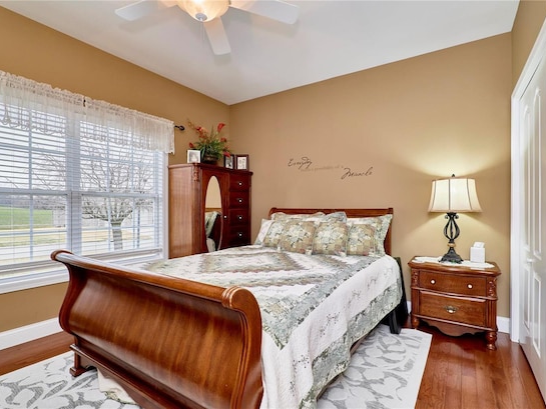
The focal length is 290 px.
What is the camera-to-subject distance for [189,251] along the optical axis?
11.7ft

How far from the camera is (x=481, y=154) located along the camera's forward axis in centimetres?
277

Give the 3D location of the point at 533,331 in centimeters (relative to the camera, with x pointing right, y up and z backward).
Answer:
(179, -87, -194)

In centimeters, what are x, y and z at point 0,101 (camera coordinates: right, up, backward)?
(-221, 84, -250)

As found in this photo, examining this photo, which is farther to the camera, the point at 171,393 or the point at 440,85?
the point at 440,85

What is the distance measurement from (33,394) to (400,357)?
2477 millimetres

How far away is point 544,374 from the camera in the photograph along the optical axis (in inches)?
64.7

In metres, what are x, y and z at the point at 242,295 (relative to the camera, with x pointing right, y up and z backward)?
(-0.11, -0.33, -1.07)

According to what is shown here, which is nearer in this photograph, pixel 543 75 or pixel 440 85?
pixel 543 75

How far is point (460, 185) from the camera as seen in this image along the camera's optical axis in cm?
254

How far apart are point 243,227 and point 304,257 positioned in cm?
174

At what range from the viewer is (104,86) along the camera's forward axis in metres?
3.18

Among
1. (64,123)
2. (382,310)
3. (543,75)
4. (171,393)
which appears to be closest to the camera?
(171,393)

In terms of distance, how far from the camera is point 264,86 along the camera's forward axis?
13.0 feet

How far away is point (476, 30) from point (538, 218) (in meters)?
1.89

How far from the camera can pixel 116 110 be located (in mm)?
3235

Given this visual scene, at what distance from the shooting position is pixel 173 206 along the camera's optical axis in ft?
12.4

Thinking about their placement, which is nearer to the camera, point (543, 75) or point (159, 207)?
point (543, 75)

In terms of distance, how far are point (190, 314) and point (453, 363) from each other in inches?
78.5

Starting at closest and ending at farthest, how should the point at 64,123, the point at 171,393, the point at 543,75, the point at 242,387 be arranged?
the point at 242,387 → the point at 171,393 → the point at 543,75 → the point at 64,123

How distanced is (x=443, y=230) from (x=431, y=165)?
0.69 metres

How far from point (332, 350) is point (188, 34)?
2.92 m

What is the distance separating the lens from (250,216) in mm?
4419
